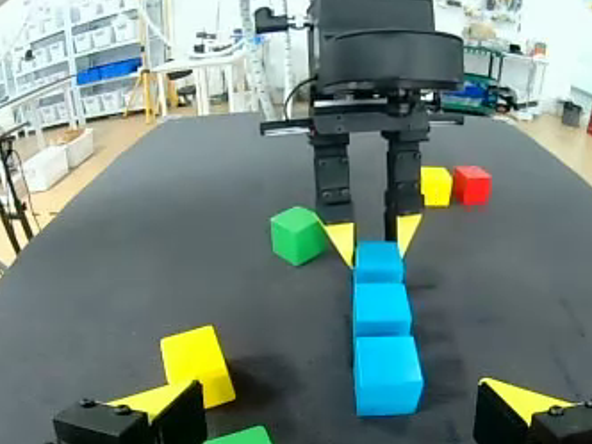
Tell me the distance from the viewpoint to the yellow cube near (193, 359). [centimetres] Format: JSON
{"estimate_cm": 16.5}

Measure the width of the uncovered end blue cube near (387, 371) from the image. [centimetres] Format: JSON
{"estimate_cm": 3.2}

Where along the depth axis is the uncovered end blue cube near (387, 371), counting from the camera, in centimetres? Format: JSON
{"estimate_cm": 16.8}

